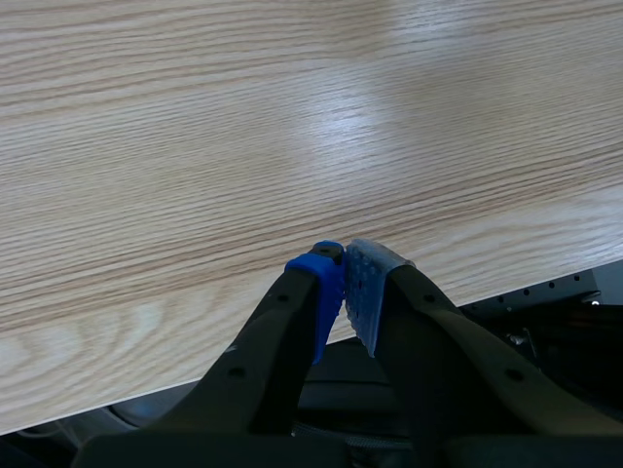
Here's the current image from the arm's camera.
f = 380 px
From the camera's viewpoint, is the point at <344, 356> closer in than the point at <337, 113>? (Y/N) N
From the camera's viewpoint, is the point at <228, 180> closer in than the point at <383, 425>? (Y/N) Y
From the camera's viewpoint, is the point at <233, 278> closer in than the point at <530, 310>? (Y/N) Y
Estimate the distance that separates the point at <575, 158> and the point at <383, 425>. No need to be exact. About 267 mm
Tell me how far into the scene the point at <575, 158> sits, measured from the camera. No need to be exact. About 181 mm
